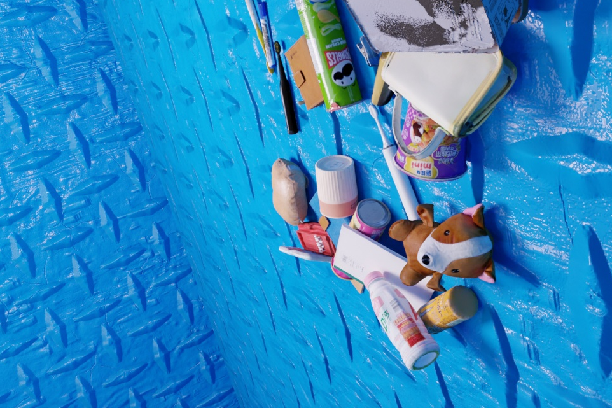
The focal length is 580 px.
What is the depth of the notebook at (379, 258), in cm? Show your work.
Edges: (337, 244), (432, 296)
Actual size parallel to the image plane ≈ 21.2 cm
Size in pixels = sqrt((432 - 337)^2 + (296 - 244)^2) = 108 px
Depth = focal length * actual size / size in pixels = 580 * 21.2 / 108 = 113.9 cm
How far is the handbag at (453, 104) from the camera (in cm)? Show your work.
Edges: (374, 82), (514, 82)
Actual size parallel to the image plane ≈ 18.5 cm
Size in pixels = 514 - 374 = 140 px
Depth = focal length * actual size / size in pixels = 580 * 18.5 / 140 = 76.6 cm
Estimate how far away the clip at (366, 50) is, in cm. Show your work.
Edges: (357, 43), (377, 65)
Actual size parallel to the image plane ≈ 5.0 cm
Size in pixels = sqrt((377 - 357)^2 + (65 - 43)^2) = 30 px
Depth = focal length * actual size / size in pixels = 580 * 5.0 / 30 = 96.7 cm
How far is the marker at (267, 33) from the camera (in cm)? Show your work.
Edges: (262, 1), (273, 71)
Actual size parallel to the image plane ≈ 15.7 cm
Size in pixels = sqrt((273 - 262)^2 + (71 - 1)^2) = 71 px
Depth = focal length * actual size / size in pixels = 580 * 15.7 / 71 = 128.3 cm
